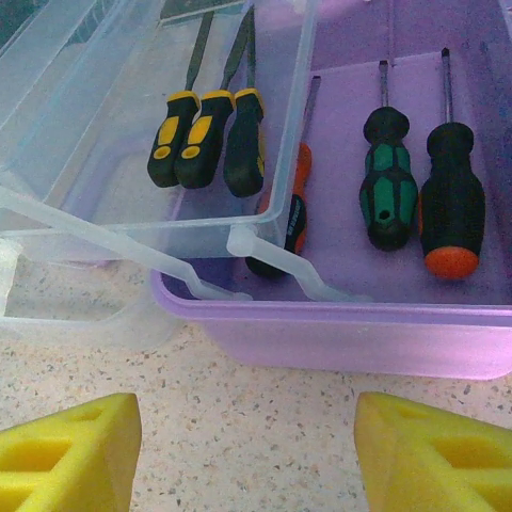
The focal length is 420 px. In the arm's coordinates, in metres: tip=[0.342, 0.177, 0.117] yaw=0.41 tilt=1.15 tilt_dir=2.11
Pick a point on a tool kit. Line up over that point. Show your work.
Tool kit: pixel (378, 320)
Spot straight below the gripper: (314, 496)
Offset right in the image: about 0.035 m
Offset up in the image: about 0.037 m
Image right, in the arm's axes = (cos(yaw), sin(yaw)) = (cos(0.41), sin(0.41)) = (0.917, 0.399)
Image up, in the arm's axes = (-sin(yaw), cos(yaw)) = (-0.399, 0.917)
Move = offset right * image right + offset up * image up = 0.035 * (0.917, 0.399) + 0.037 * (-0.399, 0.917) = (0.017, 0.048) m
Goal = tip + move = (0.342, 0.177) + (0.017, 0.048) = (0.359, 0.225) m
Length of the move = sqrt(0.017^2 + 0.048^2) = 0.051 m
Lined up to begin with (within 0.02 m)? 0.051 >= 0.02, so no
